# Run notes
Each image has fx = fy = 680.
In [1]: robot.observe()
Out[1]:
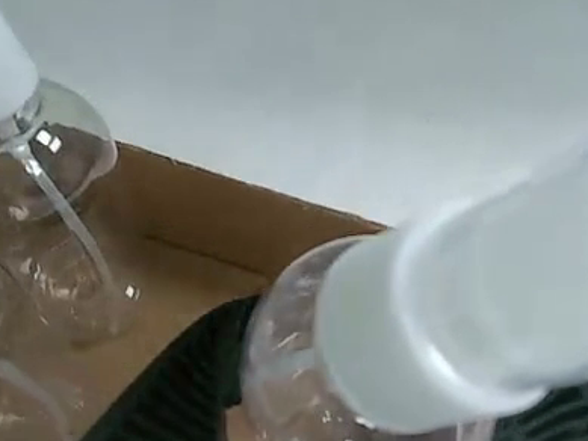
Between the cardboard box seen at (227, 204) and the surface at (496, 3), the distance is 19 centimetres.
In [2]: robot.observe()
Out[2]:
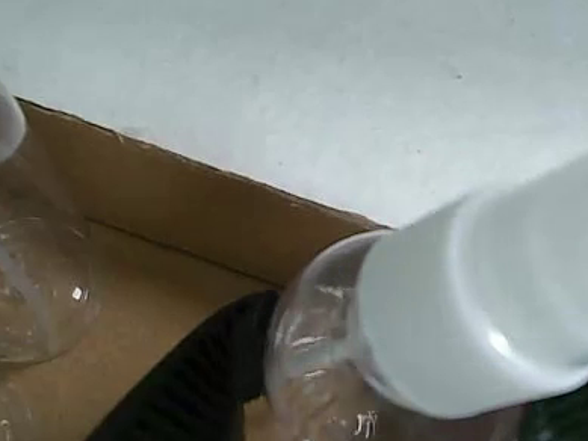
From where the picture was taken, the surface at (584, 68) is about 23 centimetres away.
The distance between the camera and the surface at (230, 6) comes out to 24 centimetres.
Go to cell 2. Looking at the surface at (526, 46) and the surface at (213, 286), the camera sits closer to the surface at (213, 286).
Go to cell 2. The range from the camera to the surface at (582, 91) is 23 centimetres.
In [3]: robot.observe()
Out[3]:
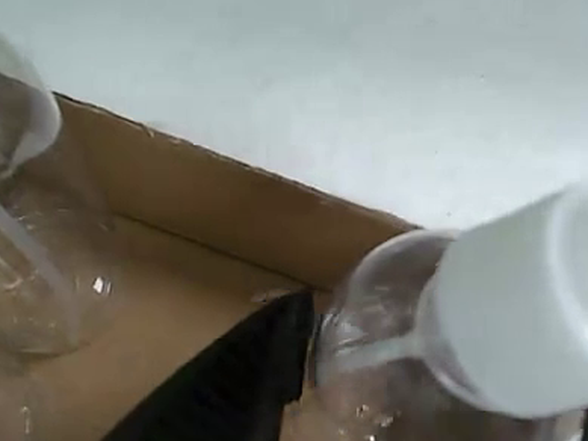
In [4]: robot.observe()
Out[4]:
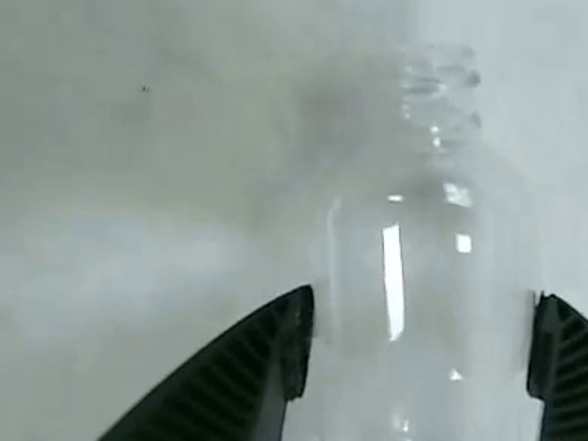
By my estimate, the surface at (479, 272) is 14 centimetres from the camera.
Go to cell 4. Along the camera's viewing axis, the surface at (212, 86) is 13 centimetres out.
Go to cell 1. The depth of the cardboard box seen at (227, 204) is 22 centimetres.
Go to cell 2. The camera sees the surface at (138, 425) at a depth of 10 centimetres.
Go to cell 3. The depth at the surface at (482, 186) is 21 centimetres.
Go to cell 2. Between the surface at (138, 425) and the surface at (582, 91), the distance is 19 centimetres.
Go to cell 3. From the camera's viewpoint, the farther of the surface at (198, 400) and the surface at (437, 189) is the surface at (437, 189).
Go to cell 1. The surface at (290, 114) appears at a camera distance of 29 centimetres.
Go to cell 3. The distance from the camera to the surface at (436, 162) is 21 centimetres.
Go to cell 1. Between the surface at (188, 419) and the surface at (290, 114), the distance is 20 centimetres.
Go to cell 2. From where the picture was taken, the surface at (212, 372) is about 11 centimetres away.
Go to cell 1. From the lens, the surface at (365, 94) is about 29 centimetres away.
